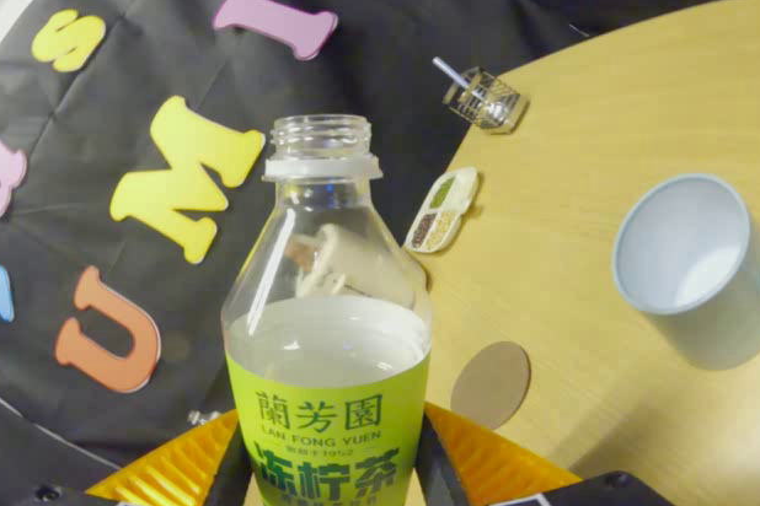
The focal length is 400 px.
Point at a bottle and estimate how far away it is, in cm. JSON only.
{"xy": [326, 313], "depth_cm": 9.5}
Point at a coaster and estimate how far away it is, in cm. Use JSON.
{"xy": [496, 378], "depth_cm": 29.9}
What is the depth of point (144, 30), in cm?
75.1
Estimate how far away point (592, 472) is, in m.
0.154
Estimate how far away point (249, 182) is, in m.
0.805
